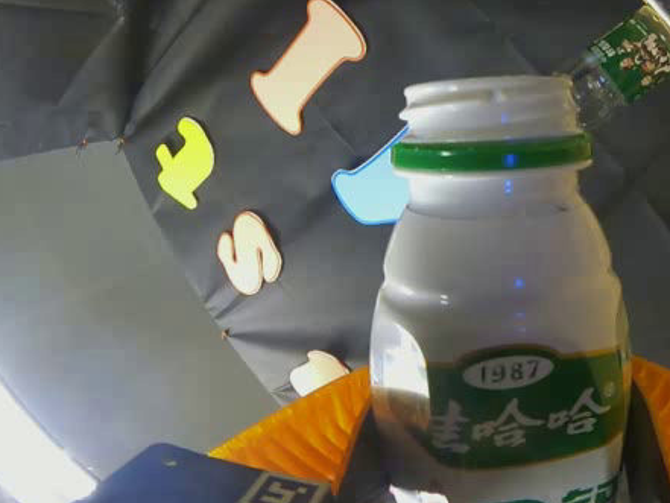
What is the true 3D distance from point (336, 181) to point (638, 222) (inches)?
Around 22.7 inches
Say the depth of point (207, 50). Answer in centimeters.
Around 106.6 centimeters
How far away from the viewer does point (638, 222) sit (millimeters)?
Around 651 millimeters
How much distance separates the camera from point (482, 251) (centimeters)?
Around 8.8 centimeters
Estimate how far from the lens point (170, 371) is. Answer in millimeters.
Around 1695 millimeters
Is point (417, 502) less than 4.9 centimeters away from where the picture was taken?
No
